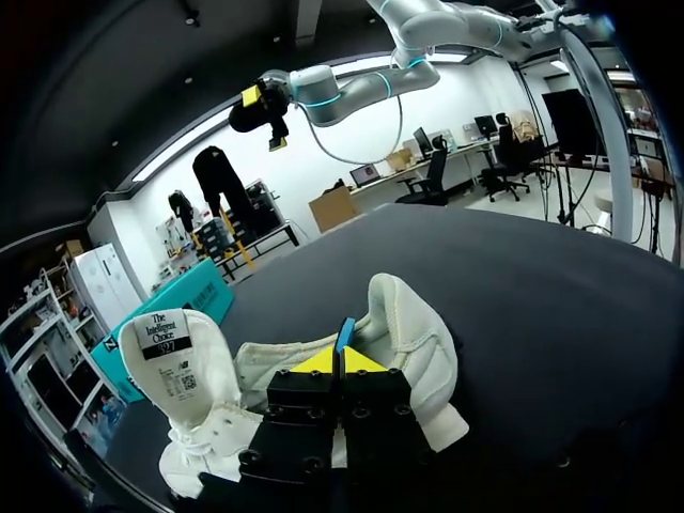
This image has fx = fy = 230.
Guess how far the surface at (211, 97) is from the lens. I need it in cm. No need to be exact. approx. 211 cm
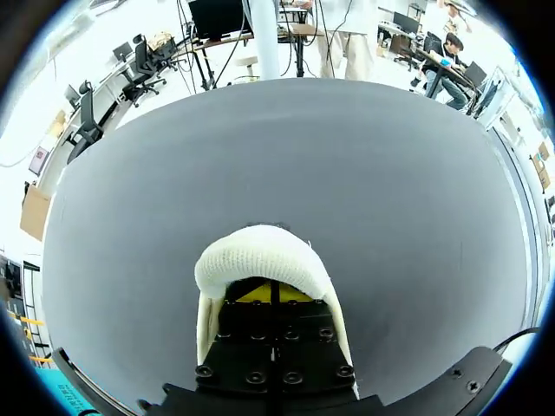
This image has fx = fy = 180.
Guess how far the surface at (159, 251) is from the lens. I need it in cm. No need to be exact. approx. 18 cm
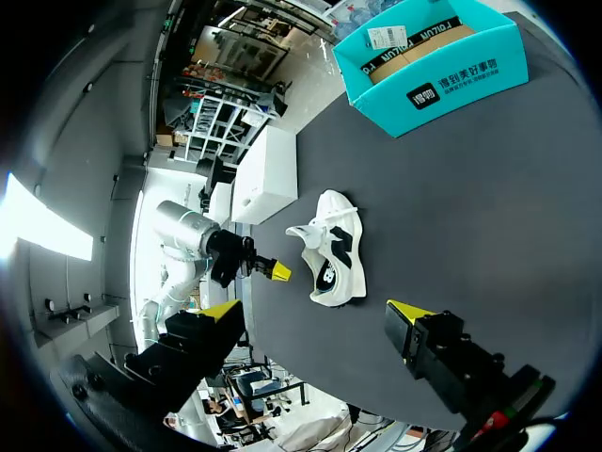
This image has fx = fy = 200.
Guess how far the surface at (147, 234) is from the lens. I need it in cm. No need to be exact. approx. 335 cm
